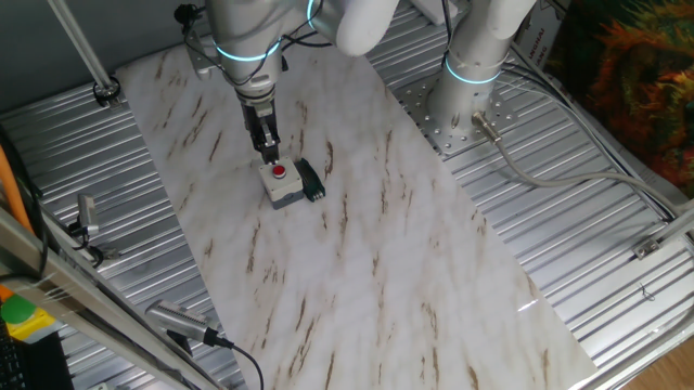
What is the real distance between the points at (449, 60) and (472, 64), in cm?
6.3
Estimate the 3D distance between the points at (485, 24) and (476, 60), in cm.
9.4
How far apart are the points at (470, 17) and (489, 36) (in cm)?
5.3
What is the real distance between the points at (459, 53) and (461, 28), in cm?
5.4
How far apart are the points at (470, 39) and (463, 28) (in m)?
0.026
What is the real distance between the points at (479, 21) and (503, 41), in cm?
7.5
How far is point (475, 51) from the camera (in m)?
1.017
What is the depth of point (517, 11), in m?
0.925
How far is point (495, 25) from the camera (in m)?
0.942
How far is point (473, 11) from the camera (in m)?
0.959
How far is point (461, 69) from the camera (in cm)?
107.5
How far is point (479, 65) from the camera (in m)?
1.045
